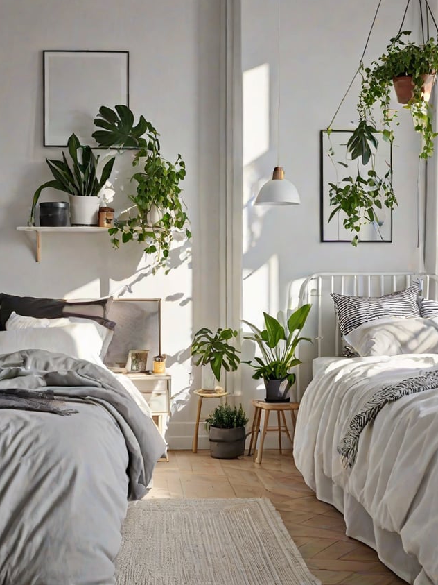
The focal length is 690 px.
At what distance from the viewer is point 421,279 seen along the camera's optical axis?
466 centimetres

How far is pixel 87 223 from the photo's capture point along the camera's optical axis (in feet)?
14.6

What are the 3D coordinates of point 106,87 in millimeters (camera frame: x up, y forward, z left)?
(1381, 4619, 758)

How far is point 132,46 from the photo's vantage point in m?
4.64

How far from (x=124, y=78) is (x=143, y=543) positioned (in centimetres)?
307

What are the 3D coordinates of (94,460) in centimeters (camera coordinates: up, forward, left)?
(-57, 232, 42)

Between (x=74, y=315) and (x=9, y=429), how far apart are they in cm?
206

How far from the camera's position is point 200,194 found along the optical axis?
4700mm

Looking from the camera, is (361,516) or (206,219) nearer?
(361,516)

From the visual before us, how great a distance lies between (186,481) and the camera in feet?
12.8

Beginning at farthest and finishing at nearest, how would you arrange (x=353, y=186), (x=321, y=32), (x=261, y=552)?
1. (x=321, y=32)
2. (x=353, y=186)
3. (x=261, y=552)

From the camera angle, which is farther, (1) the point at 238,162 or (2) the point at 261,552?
(1) the point at 238,162

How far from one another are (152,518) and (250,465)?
1.10 m

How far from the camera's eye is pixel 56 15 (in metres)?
4.60

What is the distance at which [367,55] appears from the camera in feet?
15.5

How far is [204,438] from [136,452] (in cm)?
186

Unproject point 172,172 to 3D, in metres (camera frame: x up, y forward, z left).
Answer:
(0.78, 4.44, 0.30)

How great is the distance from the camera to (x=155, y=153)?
4.50 meters

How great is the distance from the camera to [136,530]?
3.03m

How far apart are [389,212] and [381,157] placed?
0.38 m

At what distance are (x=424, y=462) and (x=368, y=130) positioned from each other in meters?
1.99

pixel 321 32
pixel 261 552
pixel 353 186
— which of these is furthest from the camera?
pixel 321 32
